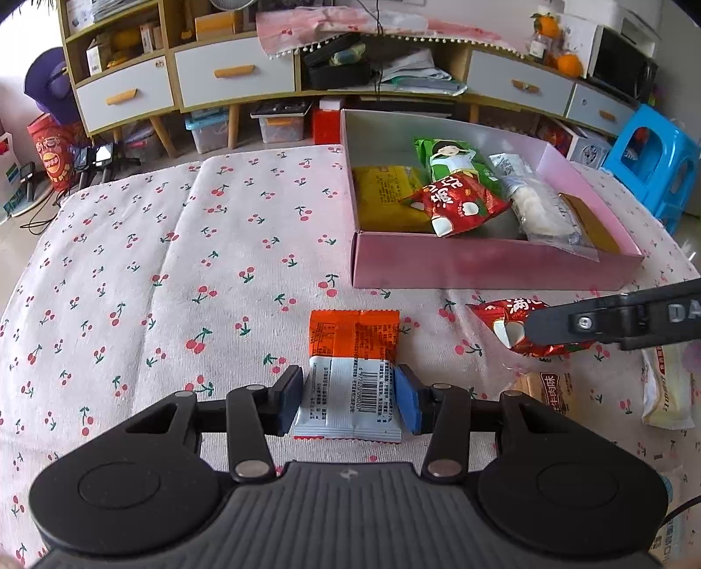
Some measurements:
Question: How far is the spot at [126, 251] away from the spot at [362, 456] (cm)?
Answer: The straight-line distance between the spot at [126, 251] and the spot at [362, 456] is 23.2 cm.

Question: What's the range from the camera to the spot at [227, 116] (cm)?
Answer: By my estimate, the spot at [227, 116] is 88.9 cm from the camera.

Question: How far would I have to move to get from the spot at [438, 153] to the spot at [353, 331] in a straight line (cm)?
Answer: In the real scene, the spot at [438, 153] and the spot at [353, 331] are separated by 17.4 cm, point to point.

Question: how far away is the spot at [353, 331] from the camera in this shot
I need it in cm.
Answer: The distance between the lens and the spot at [353, 331] is 16.2 cm.

